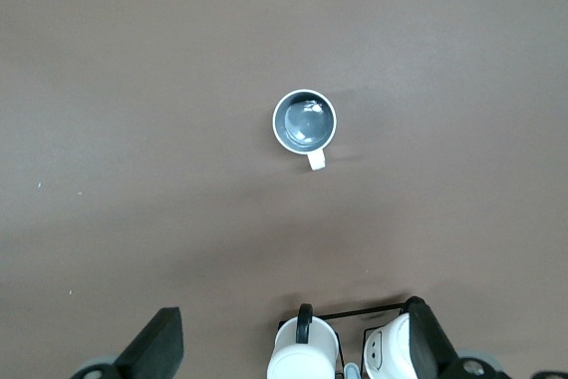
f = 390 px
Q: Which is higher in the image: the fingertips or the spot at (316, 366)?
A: The fingertips.
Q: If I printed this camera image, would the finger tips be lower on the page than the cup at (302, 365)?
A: No.
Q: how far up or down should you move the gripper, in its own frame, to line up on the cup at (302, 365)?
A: Down by 215 millimeters.
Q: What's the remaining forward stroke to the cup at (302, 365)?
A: ~290 millimeters.
